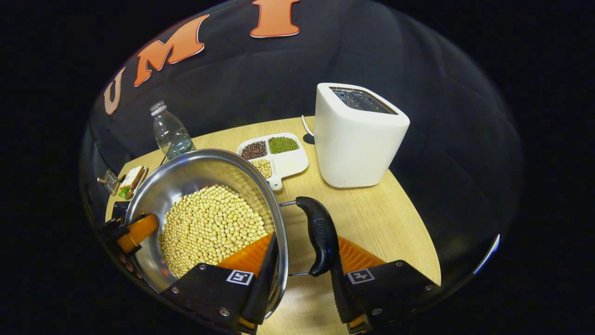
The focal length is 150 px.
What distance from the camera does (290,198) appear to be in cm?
25.5

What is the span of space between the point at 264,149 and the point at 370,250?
1.073 feet

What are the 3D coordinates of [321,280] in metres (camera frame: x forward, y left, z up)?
(0.149, -0.031, -0.169)

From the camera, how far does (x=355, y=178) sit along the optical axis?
0.236 m

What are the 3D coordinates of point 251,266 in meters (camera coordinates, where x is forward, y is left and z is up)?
(0.078, 0.032, -0.074)

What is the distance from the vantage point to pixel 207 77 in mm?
334

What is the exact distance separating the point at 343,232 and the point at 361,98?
0.965ft

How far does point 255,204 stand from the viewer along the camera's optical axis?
0.186 metres

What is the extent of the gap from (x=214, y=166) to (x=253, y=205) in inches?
3.39

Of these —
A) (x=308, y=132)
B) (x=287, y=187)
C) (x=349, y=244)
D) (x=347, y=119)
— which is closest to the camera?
(x=349, y=244)

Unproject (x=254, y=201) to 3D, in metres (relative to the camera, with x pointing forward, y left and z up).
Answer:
(0.187, 0.058, -0.045)

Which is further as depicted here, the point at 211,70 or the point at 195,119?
the point at 195,119

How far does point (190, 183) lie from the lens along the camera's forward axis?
0.205 m

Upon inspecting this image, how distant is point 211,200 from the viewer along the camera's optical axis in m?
0.202

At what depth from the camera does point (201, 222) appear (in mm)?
175

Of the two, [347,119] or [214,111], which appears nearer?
[347,119]

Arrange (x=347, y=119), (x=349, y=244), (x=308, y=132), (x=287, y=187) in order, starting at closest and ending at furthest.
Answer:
(x=349, y=244)
(x=347, y=119)
(x=287, y=187)
(x=308, y=132)

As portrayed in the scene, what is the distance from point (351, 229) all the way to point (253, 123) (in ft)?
1.612

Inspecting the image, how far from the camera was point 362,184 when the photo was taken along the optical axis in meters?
0.246

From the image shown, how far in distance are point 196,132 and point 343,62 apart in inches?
25.05

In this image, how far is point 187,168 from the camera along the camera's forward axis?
0.190 m

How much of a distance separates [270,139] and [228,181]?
0.213 m

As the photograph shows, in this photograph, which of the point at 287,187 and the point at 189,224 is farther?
the point at 287,187
